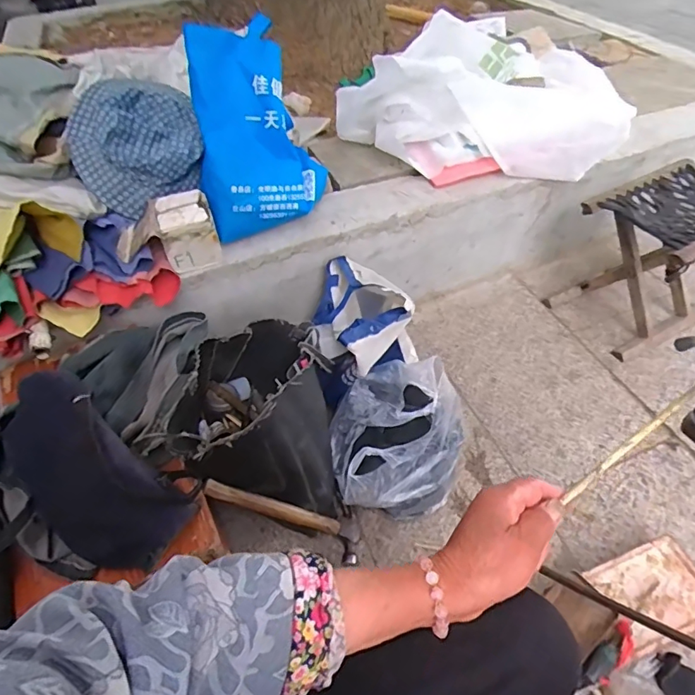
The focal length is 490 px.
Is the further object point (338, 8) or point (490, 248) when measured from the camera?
point (338, 8)

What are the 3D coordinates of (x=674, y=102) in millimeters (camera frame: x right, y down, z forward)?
(882, -660, 1326)

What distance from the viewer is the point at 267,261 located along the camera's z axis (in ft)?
3.276

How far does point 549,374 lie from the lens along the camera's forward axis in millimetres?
1053

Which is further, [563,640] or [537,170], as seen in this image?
[537,170]

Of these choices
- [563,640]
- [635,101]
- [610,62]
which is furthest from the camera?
[610,62]

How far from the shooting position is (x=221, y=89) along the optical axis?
2.620 feet

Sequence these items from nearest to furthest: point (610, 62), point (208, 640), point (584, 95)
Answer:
point (208, 640), point (584, 95), point (610, 62)

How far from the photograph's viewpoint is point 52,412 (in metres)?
0.718

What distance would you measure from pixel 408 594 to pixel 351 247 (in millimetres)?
811

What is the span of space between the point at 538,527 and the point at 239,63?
816 millimetres

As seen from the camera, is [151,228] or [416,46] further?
[416,46]

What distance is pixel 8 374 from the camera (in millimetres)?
986

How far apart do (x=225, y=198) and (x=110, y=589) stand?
73.2 cm

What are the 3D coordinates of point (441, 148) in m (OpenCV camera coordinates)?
(0.215, -0.453, 1.118)

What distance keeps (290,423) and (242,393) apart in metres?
0.356

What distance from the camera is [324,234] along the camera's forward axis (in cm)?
100.0

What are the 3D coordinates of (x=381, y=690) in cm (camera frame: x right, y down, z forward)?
(2.7, 26.8, 38.3)

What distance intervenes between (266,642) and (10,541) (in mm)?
498

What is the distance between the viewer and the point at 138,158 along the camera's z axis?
0.917m

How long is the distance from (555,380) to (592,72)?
27.52 inches

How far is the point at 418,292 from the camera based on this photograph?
123.7 cm

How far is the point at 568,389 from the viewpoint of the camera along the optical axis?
102.2 cm
